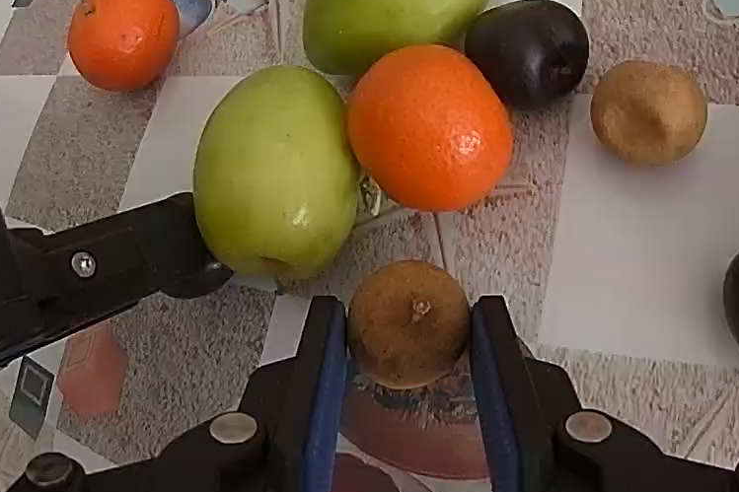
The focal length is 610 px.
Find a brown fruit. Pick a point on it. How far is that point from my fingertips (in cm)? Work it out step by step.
Where the fingertips would meet: pixel (405, 326), depth ≈ 12.9 cm
Brown fruit: pixel (406, 311), depth ≈ 11.3 cm
Ahead = object depth − fingertip depth = 11.3 − 12.9 = -1.6 cm
Right of the fingertips ≈ 0.0 cm
Down from the fingertips ≈ -0.8 cm
Straight-line distance = √(ahead² + right² + down²) = √((-1.6)² + 0.0² + (-0.8)²) = 1.8 cm
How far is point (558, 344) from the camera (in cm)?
12.5
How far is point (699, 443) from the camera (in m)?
0.11
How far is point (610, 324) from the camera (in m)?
0.12
